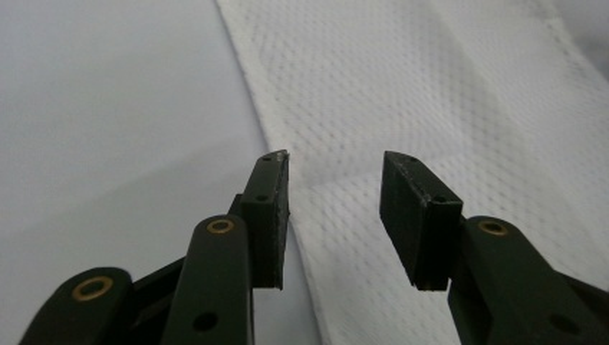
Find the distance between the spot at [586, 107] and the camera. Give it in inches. 9.3
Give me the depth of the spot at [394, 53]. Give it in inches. 7.9
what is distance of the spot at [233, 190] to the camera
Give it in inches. 5.5
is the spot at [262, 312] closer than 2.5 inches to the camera No.
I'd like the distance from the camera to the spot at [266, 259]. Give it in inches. 3.1
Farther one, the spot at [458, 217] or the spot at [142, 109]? spot at [142, 109]
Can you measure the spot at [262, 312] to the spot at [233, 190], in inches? 2.1
